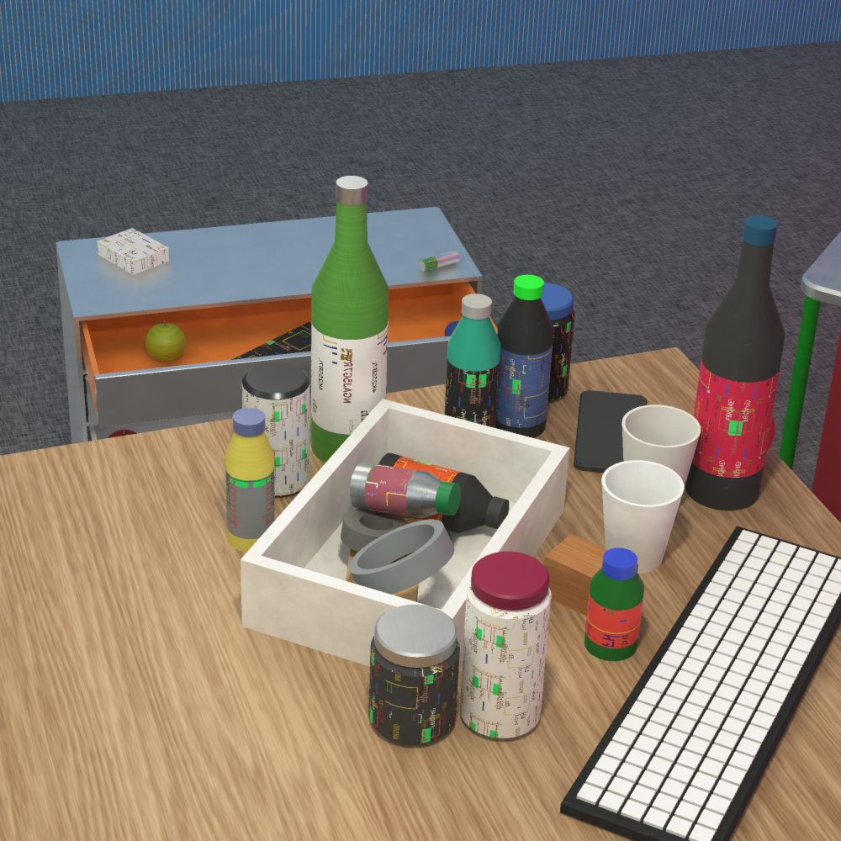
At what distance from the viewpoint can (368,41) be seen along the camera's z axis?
5.10m

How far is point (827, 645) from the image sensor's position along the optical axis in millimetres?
1681

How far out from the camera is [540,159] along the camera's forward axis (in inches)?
185.99

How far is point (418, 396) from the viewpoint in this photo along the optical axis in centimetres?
202.4

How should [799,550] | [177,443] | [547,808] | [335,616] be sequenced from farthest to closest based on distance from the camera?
[177,443] → [799,550] → [335,616] → [547,808]

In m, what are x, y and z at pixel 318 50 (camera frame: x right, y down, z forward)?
(-0.278, -1.007, 5.073)

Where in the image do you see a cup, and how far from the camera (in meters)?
(640, 509), 1.716 meters

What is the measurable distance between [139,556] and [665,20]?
3.88 m

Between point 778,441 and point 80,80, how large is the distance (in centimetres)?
226.1

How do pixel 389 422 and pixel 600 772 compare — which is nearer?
pixel 600 772

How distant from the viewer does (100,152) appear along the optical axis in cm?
466.8

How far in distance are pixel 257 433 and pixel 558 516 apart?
32.2 centimetres

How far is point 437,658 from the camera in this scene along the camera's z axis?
1512mm

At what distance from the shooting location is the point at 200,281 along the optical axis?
10.068 ft

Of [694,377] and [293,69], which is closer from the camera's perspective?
[694,377]

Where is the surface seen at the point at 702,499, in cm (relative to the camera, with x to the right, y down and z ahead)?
(28.2, 7.9, 186.5)

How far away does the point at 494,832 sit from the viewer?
1.48 meters

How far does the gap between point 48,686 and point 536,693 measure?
42.0 cm
